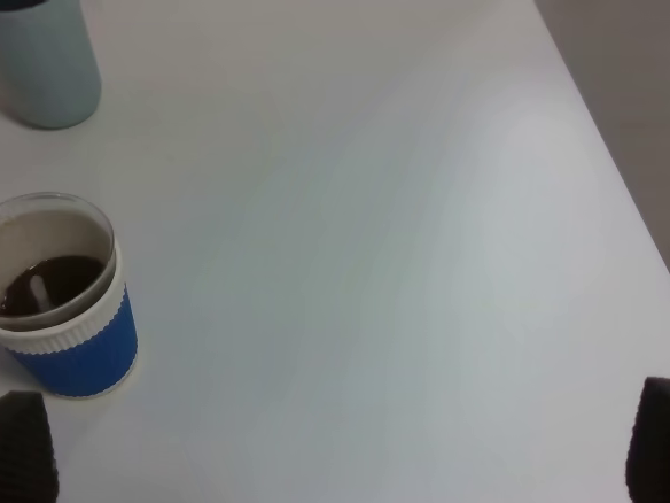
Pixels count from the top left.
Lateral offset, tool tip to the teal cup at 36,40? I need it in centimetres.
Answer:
17 centimetres left
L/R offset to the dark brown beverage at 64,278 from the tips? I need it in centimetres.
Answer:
12 centimetres left
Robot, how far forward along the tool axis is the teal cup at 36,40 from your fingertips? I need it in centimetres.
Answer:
about 37 centimetres
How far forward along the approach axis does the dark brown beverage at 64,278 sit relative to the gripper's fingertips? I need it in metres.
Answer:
about 0.22 metres
